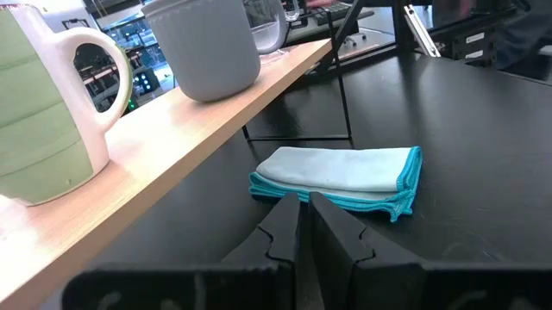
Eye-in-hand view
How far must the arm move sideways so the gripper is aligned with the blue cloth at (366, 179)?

Right by 8.4 cm

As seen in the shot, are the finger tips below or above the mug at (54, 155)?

Below

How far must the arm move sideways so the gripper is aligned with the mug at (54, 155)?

Left by 14.4 cm

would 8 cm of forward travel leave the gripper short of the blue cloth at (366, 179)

Yep

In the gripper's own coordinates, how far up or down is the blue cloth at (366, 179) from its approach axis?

Down by 6.9 cm

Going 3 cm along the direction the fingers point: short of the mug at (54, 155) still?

Yep

